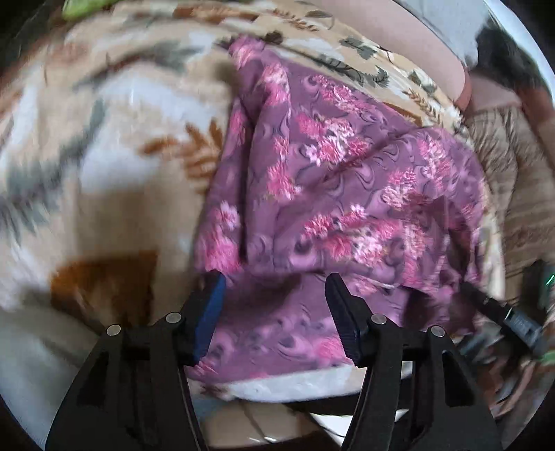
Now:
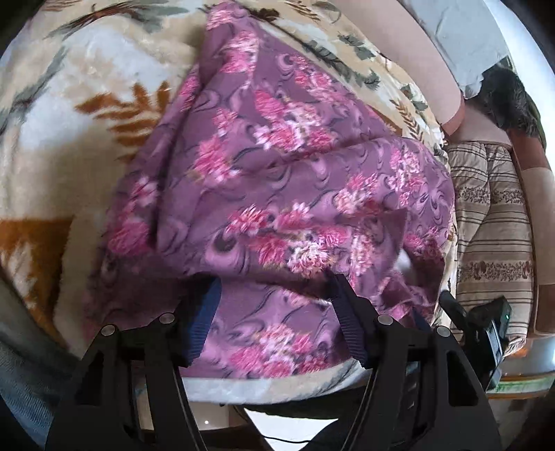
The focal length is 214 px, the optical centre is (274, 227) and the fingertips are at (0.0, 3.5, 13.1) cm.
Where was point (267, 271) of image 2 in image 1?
[340, 265]
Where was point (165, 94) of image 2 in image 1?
[218, 130]
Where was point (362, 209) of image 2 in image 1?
[408, 201]
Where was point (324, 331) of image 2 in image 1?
[392, 313]
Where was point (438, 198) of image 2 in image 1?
[467, 175]
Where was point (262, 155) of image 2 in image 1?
[317, 170]
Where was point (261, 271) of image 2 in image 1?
[335, 265]
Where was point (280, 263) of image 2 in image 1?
[349, 257]
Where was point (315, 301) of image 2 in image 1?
[382, 287]
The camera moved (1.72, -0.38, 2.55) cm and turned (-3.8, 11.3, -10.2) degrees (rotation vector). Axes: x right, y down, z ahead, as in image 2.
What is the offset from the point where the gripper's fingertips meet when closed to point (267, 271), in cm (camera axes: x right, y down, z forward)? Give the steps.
Same point in image 1: (340, 265)
Lens distortion: too large to triangulate
Depth ~ 12.6 cm
Right of the camera = (x - centre x) * depth / focal length = (267 - 274) * 12.6 / 214 = -0.4 cm
Down from the camera = (y - centre y) * depth / focal length = (271 - 227) * 12.6 / 214 = 2.6 cm
From the fingertips = (right, down, depth) - fingertips = (-0.4, 2.6, 12.6) - (0.0, 3.5, 13.1) = (-0.4, -0.9, -0.5) cm
Between the fingers? yes
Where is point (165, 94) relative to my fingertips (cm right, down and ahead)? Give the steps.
Same point in image 1: (218, 130)
Lens distortion: too large to triangulate
Depth ~ 11.7 cm
Right of the camera ~ -7.8 cm
Down from the camera ~ -9.6 cm
From the fingertips = (right, down, depth) - fingertips = (-7.8, -9.6, 11.7) - (0.0, 3.5, 13.1) = (-7.8, -13.1, -1.4) cm
Between the fingers? no
